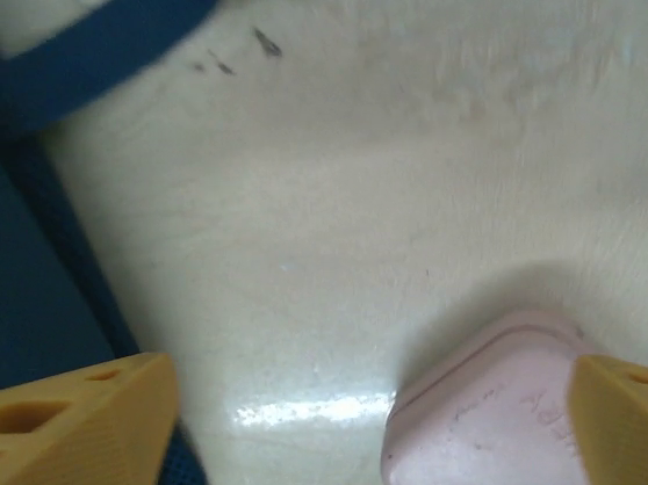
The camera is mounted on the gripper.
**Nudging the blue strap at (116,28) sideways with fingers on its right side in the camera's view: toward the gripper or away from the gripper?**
away from the gripper

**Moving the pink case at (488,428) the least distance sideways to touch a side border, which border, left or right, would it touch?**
right

